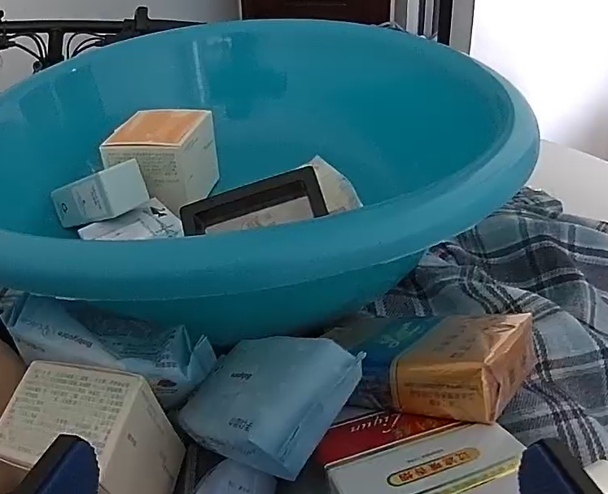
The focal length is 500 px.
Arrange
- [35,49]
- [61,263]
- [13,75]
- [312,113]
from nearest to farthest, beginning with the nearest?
[61,263], [312,113], [35,49], [13,75]

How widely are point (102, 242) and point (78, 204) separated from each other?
0.17 metres

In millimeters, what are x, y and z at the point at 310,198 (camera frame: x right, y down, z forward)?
(3, -23, 241)

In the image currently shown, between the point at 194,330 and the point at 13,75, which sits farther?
the point at 13,75

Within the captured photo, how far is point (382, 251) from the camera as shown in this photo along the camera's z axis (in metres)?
0.15

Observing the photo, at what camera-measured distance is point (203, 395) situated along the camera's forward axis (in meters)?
0.17

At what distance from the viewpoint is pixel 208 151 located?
343mm

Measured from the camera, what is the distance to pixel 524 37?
132.7cm

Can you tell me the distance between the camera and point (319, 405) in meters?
0.14

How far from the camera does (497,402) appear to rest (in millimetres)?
145

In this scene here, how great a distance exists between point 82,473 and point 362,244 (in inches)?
3.92

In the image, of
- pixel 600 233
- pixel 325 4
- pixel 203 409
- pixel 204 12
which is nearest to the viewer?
pixel 203 409

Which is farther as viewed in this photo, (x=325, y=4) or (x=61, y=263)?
(x=325, y=4)

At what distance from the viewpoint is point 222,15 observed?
10.992 feet

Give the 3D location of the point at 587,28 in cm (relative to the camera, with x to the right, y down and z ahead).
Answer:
(86.4, -69.8, 126.2)

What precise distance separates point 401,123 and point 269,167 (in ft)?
0.34

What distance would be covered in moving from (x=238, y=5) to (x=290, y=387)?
4212 millimetres

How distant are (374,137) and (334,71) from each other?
71mm

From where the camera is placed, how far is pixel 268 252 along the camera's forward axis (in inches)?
5.59

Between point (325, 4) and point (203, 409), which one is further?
point (325, 4)

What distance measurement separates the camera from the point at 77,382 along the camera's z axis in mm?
154

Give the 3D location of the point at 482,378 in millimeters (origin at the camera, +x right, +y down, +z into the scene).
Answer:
(54, 39, 140)

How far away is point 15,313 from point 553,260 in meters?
0.27
